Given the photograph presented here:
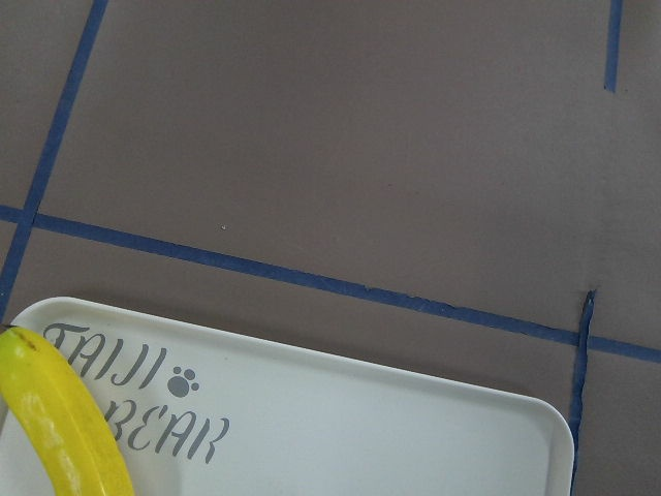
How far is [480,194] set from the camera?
36.6cm

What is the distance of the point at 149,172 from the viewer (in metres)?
0.340

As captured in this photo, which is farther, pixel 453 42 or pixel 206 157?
pixel 453 42

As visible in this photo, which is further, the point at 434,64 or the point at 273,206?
the point at 434,64

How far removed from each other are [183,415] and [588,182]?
0.346 meters

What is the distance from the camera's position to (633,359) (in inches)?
14.15

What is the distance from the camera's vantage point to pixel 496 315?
1.155 ft

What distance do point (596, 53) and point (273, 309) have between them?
339 mm

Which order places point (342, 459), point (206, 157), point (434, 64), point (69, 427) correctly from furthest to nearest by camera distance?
point (434, 64) → point (206, 157) → point (342, 459) → point (69, 427)

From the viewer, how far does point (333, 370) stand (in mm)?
330

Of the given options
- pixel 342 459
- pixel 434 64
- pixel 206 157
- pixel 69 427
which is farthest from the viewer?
pixel 434 64

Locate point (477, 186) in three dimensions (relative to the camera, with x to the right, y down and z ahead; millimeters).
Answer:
(112, -49, 367)

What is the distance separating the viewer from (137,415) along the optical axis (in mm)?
311

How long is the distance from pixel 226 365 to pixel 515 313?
0.211 metres

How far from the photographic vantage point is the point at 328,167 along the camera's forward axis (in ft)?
1.168

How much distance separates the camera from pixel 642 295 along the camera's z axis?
14.51 inches

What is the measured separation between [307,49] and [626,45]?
0.271 metres

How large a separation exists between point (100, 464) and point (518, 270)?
0.305 m

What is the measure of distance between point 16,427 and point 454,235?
1.054 ft

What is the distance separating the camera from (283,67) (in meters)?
0.364

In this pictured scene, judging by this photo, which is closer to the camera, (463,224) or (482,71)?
(463,224)

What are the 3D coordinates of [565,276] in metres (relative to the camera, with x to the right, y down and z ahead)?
(0.177, 0.019, 0.363)

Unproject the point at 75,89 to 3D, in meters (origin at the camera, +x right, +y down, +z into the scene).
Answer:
(-0.183, -0.116, 0.343)
